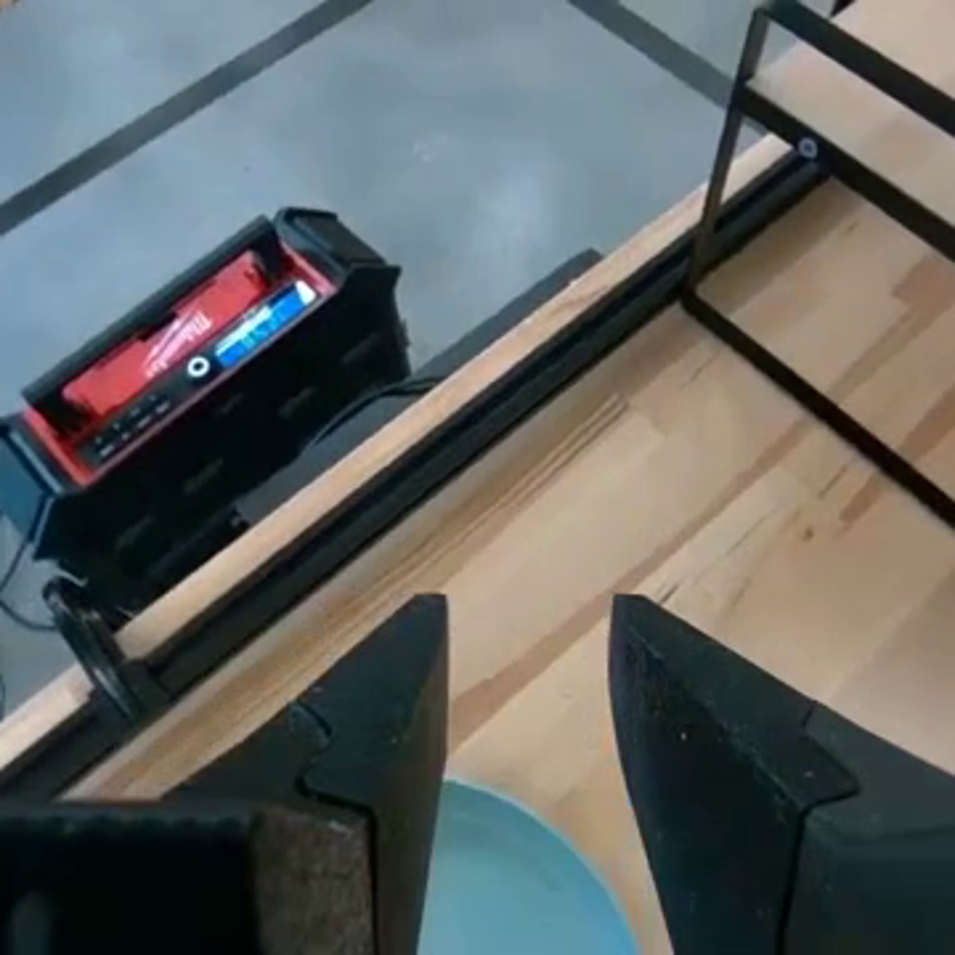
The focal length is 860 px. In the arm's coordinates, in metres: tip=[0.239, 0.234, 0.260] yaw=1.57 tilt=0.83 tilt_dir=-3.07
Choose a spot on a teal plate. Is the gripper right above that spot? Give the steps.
Teal plate: pixel (518, 897)
Going straight down, the gripper lands at: (544, 829)
Error right in the image ≈ -0.011 m
Error up in the image ≈ -0.024 m
Image right, in the arm's axes = (cos(yaw), sin(yaw)) = (cos(1.57), sin(1.57)) = (0.001, 1.000)
Image up, in the arm's axes = (-sin(yaw), cos(yaw)) = (-1.000, 0.001)
Move = error right * image right + error up * image up = -0.011 * (0.001, 1.000) + (-0.024) * (-1.000, 0.001) = (0.024, -0.011) m
New position = tip + move = (0.239, 0.234) + (0.024, -0.011) = (0.263, 0.223) m
Distance to move = sqrt(0.024^2 + (-0.011)^2) = 0.026 m
Lined up (within 0.02 m)? 0.026 >= 0.02, so no
